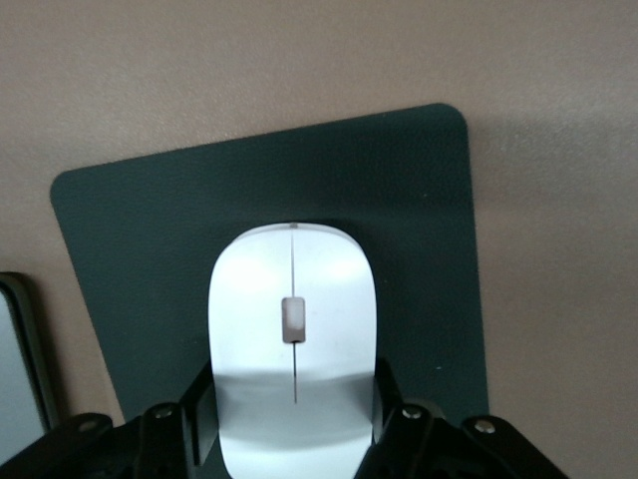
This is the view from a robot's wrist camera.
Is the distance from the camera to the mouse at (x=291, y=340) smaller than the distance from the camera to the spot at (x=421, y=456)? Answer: No.
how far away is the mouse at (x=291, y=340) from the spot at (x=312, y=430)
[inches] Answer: 1.4
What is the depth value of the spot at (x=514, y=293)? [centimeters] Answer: 15.7
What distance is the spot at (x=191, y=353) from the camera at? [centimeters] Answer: 16.4
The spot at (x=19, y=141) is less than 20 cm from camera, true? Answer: Yes.
